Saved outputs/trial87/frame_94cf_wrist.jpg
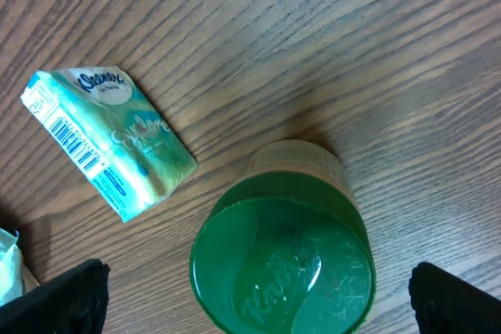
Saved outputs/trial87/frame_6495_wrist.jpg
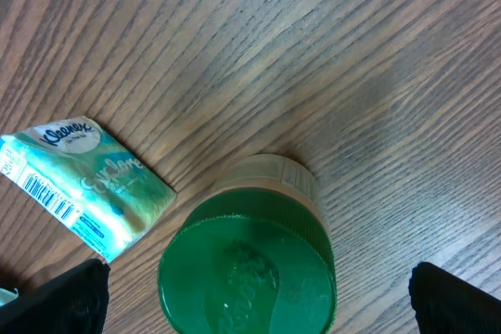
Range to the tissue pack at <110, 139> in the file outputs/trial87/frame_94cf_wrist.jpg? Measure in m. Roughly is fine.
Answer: 0.14 meters
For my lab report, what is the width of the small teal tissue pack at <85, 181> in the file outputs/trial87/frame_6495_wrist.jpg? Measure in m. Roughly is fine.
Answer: 0.05 meters
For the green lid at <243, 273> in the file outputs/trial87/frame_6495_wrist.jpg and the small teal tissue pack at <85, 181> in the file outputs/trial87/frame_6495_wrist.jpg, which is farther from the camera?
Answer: The small teal tissue pack
